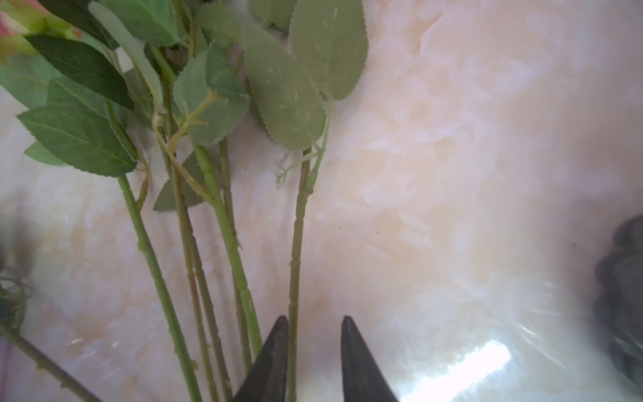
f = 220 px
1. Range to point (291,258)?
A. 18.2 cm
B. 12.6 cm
B
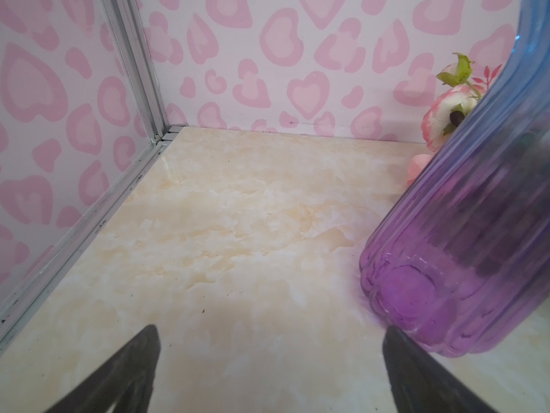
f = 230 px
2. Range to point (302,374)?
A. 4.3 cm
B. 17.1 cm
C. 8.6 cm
B
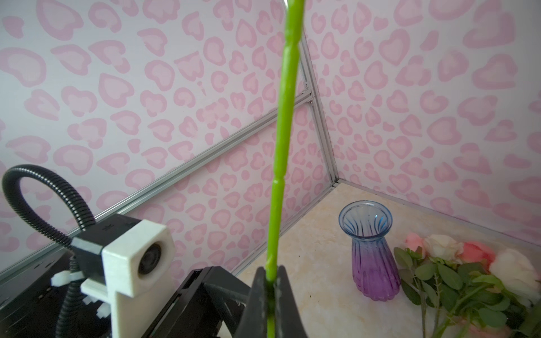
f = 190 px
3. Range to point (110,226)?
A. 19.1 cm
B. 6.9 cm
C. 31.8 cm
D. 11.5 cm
D
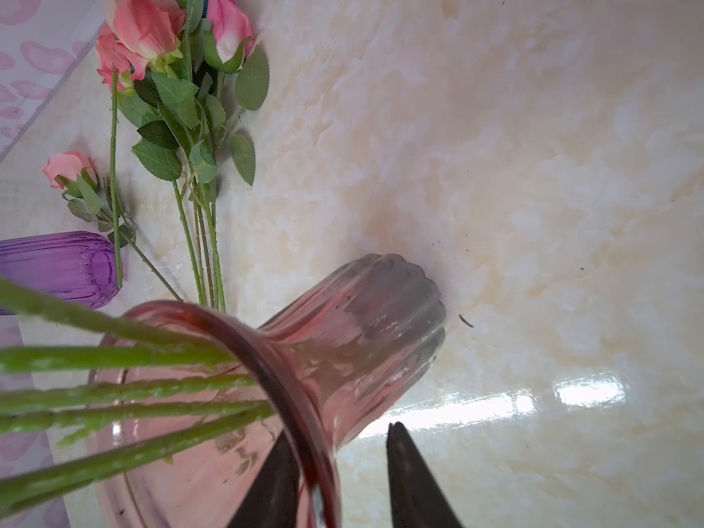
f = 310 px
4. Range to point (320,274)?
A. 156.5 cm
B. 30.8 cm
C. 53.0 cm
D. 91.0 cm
B
